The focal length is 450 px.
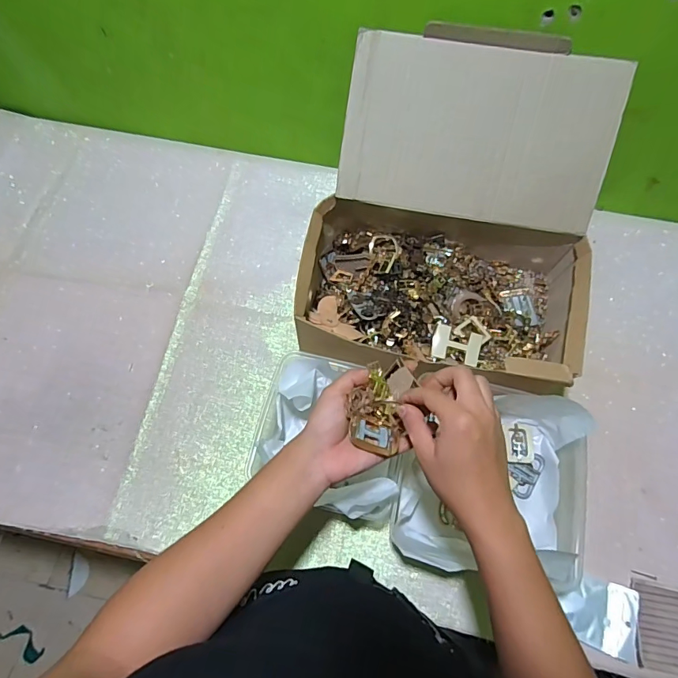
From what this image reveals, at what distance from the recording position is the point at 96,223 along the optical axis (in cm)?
68.7

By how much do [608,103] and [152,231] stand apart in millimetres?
625

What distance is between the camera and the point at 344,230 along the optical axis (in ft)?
2.16

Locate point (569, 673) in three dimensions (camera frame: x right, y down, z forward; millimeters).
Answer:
(154, 223, 298)

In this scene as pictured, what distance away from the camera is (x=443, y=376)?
38.4 centimetres

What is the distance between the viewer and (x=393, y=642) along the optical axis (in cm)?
33.7

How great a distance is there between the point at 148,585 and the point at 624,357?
0.63 metres

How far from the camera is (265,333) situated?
616 millimetres

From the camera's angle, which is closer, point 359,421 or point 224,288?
point 359,421

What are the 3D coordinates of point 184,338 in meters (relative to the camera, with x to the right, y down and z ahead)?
(-0.211, -0.001, 0.611)

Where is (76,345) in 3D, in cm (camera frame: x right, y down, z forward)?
(-35.7, 0.9, 60.8)

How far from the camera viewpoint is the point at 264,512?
0.36 m

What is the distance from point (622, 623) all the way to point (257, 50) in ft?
2.65

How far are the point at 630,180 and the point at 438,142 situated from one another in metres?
0.31

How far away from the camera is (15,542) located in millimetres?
1189

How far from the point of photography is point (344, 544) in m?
0.51

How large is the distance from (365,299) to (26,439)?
46.1 cm

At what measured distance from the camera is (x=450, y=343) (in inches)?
21.37

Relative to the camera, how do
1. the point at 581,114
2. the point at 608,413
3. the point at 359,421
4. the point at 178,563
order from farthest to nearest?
the point at 608,413, the point at 581,114, the point at 359,421, the point at 178,563

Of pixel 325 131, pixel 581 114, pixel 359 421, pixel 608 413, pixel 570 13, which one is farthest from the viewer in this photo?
pixel 325 131

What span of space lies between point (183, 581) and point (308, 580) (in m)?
0.12

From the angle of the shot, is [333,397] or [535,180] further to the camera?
[535,180]
